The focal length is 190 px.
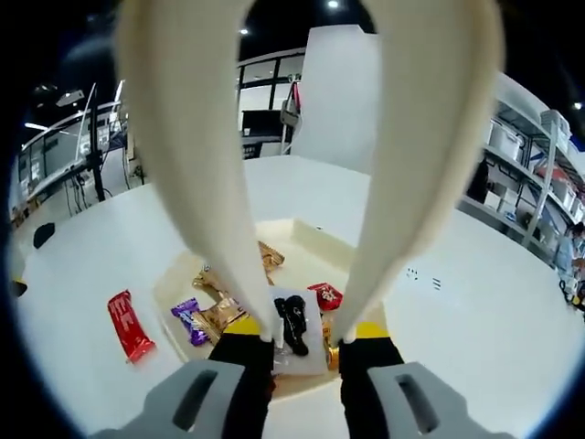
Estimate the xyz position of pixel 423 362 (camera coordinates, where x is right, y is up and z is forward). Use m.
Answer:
(0.112, -0.124, 0.122)

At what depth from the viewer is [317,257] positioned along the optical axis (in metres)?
0.229

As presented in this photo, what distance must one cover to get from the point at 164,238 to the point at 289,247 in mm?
186

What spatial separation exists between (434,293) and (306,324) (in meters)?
0.191

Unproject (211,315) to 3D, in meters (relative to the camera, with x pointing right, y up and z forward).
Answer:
(-0.071, -0.066, 0.126)

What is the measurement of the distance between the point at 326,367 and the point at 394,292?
0.135 meters

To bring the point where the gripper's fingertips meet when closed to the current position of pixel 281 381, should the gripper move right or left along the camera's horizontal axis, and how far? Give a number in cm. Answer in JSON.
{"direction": "left", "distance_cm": 2.5}

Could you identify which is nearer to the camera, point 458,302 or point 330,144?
point 458,302

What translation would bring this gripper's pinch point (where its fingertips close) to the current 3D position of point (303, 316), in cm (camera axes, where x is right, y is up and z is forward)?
(-1.2, -0.8, 0.3)

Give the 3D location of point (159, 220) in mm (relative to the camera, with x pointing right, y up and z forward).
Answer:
(-251, 16, 267)

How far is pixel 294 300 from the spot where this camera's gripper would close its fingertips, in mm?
22

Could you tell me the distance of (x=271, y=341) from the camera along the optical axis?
0.246ft

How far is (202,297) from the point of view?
155 mm

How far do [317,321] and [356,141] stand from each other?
2.424 meters

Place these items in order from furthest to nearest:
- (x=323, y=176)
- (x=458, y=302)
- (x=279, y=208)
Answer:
(x=323, y=176) → (x=279, y=208) → (x=458, y=302)

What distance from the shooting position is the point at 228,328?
0.081 meters

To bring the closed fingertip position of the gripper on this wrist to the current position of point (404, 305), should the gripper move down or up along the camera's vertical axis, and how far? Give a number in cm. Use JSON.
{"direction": "down", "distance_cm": 3.0}

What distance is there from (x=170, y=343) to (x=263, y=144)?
7.528 ft

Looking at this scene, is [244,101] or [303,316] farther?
[244,101]

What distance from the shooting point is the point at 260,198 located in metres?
0.398

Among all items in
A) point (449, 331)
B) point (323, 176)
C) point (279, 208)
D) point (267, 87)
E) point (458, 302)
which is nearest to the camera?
point (449, 331)

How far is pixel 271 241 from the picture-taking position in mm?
238

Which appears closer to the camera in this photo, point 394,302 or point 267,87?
point 394,302

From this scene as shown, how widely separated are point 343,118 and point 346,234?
89.84 inches

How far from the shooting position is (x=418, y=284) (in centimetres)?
21.9

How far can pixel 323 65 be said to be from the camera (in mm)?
1776

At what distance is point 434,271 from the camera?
0.246m
